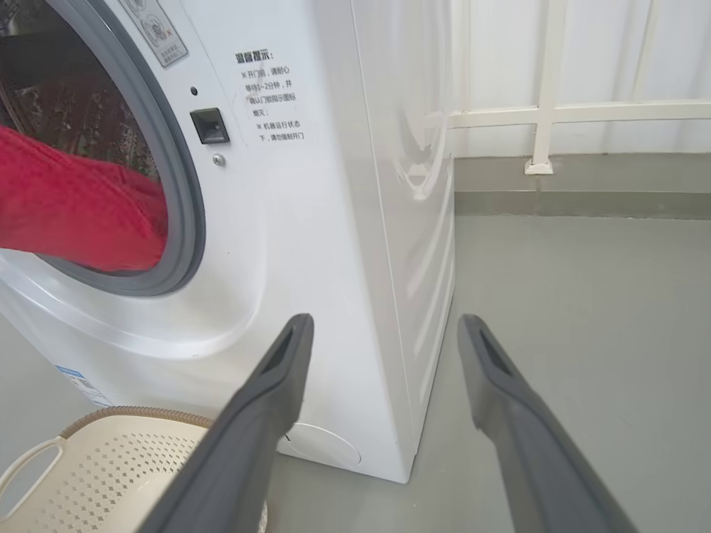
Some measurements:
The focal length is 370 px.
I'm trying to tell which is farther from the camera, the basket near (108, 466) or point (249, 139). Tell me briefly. Probably the basket near (108, 466).
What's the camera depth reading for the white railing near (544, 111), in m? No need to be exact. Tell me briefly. Estimated at 0.80 meters.
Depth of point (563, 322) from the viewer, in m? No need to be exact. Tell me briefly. 0.60 meters.
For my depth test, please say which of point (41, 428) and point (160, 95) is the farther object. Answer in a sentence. Point (41, 428) is farther.
